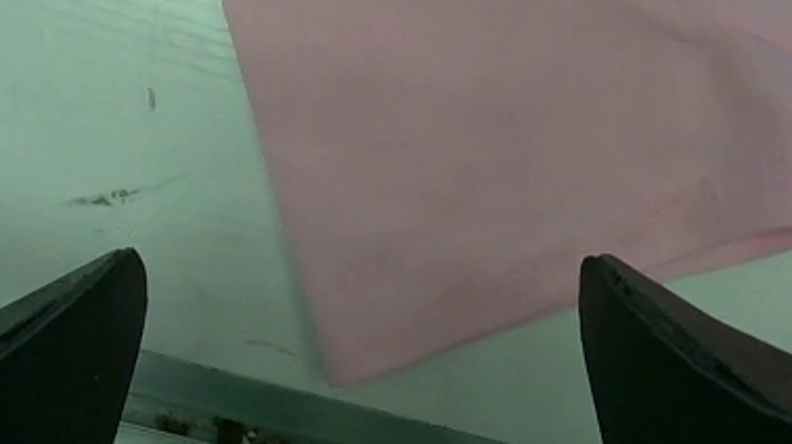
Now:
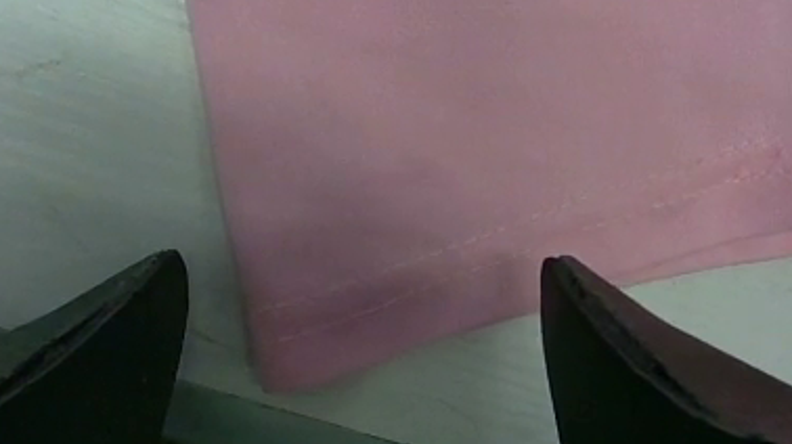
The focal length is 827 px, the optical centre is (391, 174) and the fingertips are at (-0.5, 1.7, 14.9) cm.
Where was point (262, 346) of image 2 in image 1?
[327, 354]
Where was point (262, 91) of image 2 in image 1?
[312, 178]
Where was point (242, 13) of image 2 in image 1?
[293, 129]
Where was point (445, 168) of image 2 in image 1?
[450, 217]
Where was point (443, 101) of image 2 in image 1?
[442, 172]
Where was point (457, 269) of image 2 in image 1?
[470, 290]
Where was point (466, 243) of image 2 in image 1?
[474, 270]
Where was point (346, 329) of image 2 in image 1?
[392, 343]
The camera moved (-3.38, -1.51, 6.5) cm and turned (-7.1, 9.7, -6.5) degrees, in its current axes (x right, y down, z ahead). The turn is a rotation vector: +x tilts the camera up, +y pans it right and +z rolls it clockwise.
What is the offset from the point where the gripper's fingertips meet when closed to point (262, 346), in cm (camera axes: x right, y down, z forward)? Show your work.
Match in image 1: (327, 354)
Lens distortion: small
Corrected for the turn = (327, 354) rotated by (7.1, -9.7, 6.5) degrees = (171, 236)
Shift in y = 236 - 346 = -110 px
Pixels from centre = 236 - 174 = 62 px
Depth = (focal length * move down - pixels from centre * move ahead) / shift = (827 * (-1.51) - 62 * 6.5) / (-110) = (-1248.77 - 403) / (-110) = -1651.77 / (-110) = 15.0 cm
Right of the camera = (x - centre x) * depth / focal length = (262 - 391) * 15.0 / 827 = -2.3 cm
Down from the camera = (y - centre y) * depth / focal length = (346 - 174) * 15.0 / 827 = 3.1 cm
Offset = (right, down, depth) - fingertips = (-2.3, 3.1, 15.0) - (-0.5, 1.7, 14.9) = (-1.8, 1.4, 0.1) cm
Between the fingers? yes
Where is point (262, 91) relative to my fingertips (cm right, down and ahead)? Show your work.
Match in image 1: (312, 178)
Lens distortion: small
Corrected for the turn = (312, 178) rotated by (7.1, -9.7, 6.5) degrees = (172, 56)
Shift in x = 172 - 262 = -90 px
Pixels from centre = 172 - 391 = -219 px
Depth = (focal length * move right - pixels from centre * move ahead) / shift = (827 * (-3.38) - (-219) * 6.5) / (-90) = (-2795.26 - (-1423.5)) / (-90) = -1371.76 / (-90) = 15.2 cm
Right of the camera = (x - centre x) * depth / focal length = (262 - 391) * 15.2 / 827 = -2.4 cm
Down from the camera = (y - centre y) * depth / focal length = (91 - 174) * 15.2 / 827 = -1.5 cm
Offset = (right, down, depth) - fingertips = (-2.4, -1.5, 15.2) - (-0.5, 1.7, 14.9) = (-1.9, -3.2, 0.3) cm
Between the fingers? no
